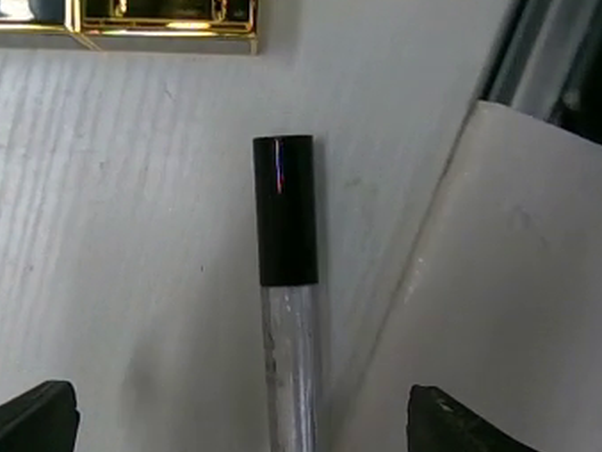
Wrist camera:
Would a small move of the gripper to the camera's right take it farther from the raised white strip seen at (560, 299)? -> No
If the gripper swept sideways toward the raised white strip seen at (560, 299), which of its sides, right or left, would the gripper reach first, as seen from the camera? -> Left
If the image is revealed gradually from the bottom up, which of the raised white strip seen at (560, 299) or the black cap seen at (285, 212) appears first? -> The raised white strip
